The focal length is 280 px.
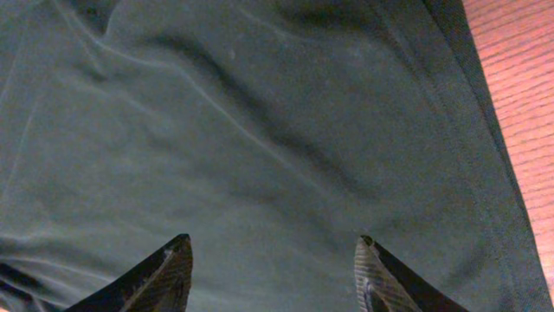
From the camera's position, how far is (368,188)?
181mm

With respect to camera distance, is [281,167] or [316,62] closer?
[316,62]

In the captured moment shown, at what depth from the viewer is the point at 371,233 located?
19.1 cm

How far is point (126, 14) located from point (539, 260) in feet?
0.996

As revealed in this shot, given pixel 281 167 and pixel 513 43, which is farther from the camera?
pixel 281 167

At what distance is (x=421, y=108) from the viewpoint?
15.6 cm

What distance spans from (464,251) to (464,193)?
0.041 meters

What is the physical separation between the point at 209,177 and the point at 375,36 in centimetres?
14.7

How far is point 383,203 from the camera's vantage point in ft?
0.595

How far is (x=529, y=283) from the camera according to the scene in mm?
171

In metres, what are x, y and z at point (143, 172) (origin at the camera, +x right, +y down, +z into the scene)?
(-0.110, 0.015, 0.236)

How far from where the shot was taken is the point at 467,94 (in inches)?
5.78

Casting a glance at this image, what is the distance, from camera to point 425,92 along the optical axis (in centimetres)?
15.2

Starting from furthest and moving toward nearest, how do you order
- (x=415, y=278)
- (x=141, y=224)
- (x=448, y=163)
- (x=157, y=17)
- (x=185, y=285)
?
(x=141, y=224) > (x=157, y=17) > (x=448, y=163) > (x=185, y=285) > (x=415, y=278)

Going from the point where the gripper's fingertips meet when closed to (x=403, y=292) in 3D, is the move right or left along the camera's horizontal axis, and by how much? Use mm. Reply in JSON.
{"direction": "right", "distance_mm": 29}

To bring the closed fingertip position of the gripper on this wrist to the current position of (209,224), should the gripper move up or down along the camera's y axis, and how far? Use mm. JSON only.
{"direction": "down", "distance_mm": 24}

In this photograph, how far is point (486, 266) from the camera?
17.6 cm

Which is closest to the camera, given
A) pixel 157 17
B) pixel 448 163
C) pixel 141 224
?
pixel 448 163

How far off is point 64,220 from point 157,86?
0.205 m

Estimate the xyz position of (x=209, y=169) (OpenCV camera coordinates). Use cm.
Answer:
(-4.9, 1.1, 21.4)

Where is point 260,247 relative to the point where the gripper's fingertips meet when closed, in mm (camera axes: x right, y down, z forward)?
(-11, 40, 131)

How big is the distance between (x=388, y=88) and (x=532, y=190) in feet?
0.317

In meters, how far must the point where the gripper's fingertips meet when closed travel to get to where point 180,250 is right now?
0.031

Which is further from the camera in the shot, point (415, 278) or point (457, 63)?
point (457, 63)

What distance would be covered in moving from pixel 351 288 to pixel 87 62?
26.5 cm

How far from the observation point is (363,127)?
0.554ft

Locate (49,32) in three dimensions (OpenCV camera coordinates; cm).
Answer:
(-17.4, -9.5, 21.5)
